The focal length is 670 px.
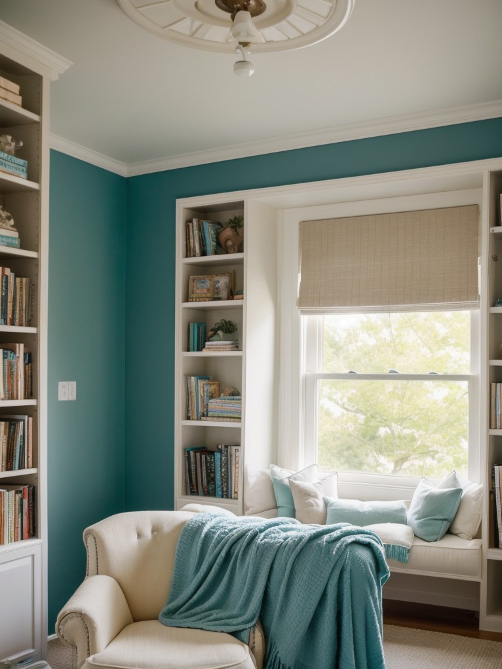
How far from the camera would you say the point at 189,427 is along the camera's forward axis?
13.7 ft

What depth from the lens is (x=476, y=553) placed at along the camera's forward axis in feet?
10.8

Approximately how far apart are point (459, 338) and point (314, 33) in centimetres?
197

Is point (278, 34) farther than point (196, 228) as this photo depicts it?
No

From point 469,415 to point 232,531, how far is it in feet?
5.51

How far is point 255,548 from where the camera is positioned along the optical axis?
8.59ft

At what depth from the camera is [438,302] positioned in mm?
3740

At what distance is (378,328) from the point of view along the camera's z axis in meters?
4.01

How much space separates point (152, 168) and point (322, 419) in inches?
77.0

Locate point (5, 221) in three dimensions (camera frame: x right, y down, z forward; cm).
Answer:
(-103, -47, 279)

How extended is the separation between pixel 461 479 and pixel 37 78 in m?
2.87

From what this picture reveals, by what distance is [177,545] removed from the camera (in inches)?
110

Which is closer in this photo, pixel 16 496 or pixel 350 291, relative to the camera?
pixel 16 496

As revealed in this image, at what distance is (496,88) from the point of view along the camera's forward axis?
3154 millimetres

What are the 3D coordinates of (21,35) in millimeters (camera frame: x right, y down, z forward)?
(-917, -1194, 2660)

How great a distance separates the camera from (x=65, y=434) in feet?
12.7

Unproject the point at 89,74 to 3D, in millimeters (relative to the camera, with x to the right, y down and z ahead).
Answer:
(-727, -1173, 3000)

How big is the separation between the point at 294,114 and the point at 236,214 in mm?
909

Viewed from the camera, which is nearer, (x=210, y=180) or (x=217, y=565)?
(x=217, y=565)

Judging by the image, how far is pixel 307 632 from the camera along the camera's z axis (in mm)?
2436

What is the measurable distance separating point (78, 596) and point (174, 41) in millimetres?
2122
